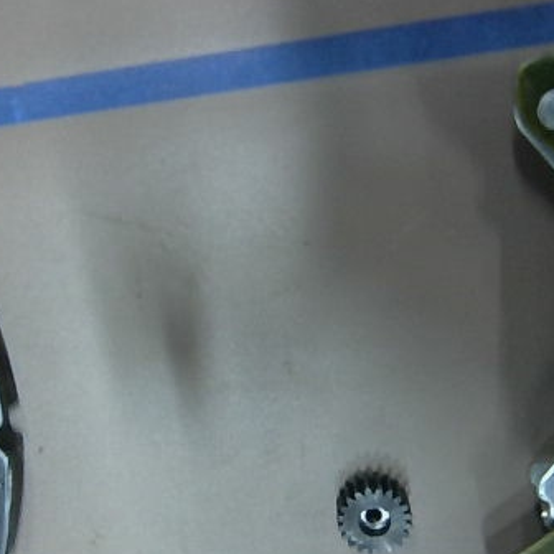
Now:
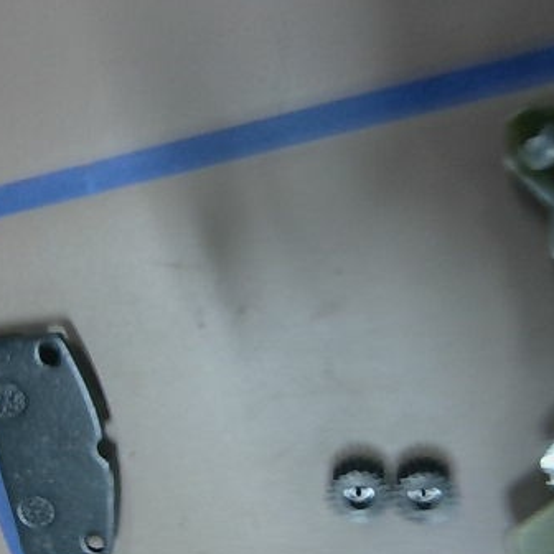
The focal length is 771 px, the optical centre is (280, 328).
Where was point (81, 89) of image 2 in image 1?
out of view
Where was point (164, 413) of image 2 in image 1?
[83, 401]
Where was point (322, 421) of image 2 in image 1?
[273, 423]
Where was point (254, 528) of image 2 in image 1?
[180, 551]
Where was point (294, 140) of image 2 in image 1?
[269, 77]
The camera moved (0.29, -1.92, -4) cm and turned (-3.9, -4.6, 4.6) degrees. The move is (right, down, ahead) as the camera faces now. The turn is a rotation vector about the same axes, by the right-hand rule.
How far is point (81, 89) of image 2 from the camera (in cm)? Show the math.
In image 1: out of view, so can't triangulate
Estimated depth ≈ 21.9 cm
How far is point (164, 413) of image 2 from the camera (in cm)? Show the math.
In image 1: (83, 401)
Lens distortion: small
With the camera's turn undone = (83, 401) rotated by (3.9, 4.6, -4.6) degrees = (153, 360)
Disparity in y = 360 - 413 = -53 px
Pixels from centre = 360 - 328 = 32 px
Depth = (focal length * move down - pixels from centre * move ahead) / disparity = (771 * (-1.92) - 32 * (-4)) / (-53) = (-1480.32 - (-128)) / (-53) = -1352.32 / (-53) = 25.5 cm
